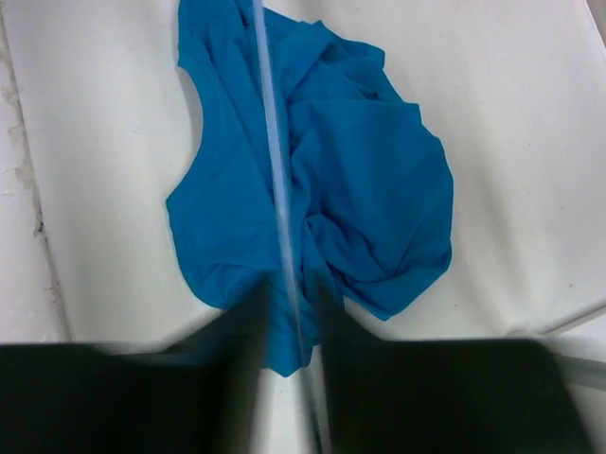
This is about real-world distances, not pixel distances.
The spot at pixel [247, 318] and the spot at pixel [332, 340] are 0.028 meters apart.
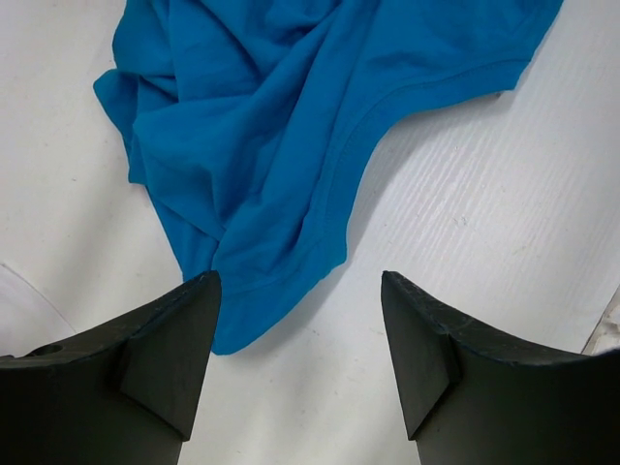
The spot at pixel [232, 34] and the spot at pixel [596, 191] are 0.236 meters apart.
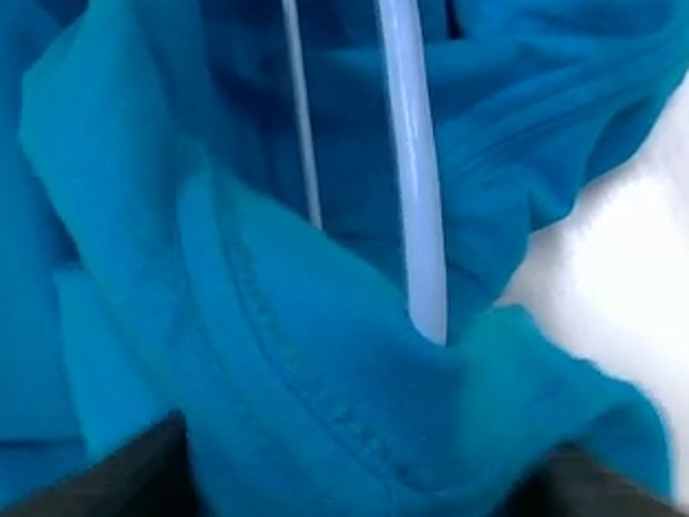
The spot at pixel [16, 350] and the spot at pixel [506, 447] are 0.141 meters apart.
